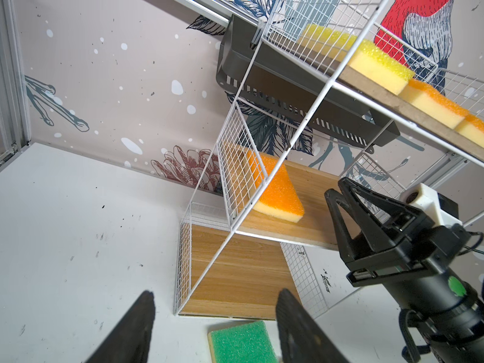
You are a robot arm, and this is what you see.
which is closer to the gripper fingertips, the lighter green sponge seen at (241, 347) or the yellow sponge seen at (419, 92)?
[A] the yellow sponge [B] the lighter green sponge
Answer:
[A]
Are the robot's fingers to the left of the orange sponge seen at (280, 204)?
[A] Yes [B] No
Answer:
[A]
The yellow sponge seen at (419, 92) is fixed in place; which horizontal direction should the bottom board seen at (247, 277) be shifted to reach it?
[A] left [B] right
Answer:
[B]
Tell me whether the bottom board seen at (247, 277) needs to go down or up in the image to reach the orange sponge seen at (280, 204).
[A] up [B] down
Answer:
[A]
